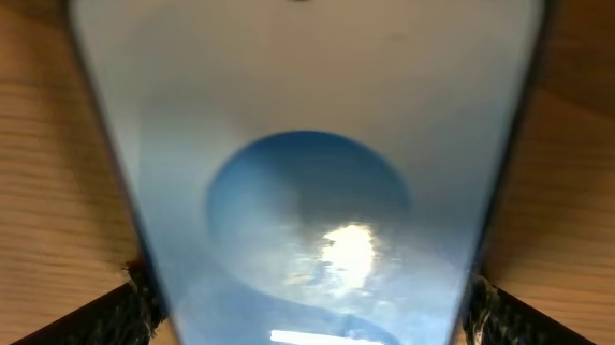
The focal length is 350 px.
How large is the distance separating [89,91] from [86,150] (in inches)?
0.54

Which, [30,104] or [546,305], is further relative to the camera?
[546,305]

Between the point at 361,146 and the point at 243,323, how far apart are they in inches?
2.39

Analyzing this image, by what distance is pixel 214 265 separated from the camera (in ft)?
0.29

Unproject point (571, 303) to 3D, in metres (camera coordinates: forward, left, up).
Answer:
(0.092, -0.072, -0.036)

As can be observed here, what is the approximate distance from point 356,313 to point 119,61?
80 millimetres

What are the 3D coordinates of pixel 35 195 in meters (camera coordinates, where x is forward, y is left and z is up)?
(0.082, 0.063, -0.005)

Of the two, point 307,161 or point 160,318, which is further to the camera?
point 160,318

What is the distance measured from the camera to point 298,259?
8.5cm

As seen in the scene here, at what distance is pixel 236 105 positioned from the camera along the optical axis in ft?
0.22

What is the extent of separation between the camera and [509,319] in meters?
0.08

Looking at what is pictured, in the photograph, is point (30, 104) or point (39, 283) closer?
point (30, 104)

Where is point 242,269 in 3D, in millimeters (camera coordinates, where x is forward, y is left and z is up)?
(87, 16, -24)

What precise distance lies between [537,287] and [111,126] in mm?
110

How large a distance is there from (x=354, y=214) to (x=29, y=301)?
0.317 feet

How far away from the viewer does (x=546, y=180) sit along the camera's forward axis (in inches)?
2.92

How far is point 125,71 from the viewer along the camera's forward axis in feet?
0.22

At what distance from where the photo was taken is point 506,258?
85 millimetres

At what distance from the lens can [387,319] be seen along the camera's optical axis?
3.66 inches

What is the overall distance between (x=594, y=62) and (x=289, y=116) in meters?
0.06

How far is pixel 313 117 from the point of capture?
0.225 feet
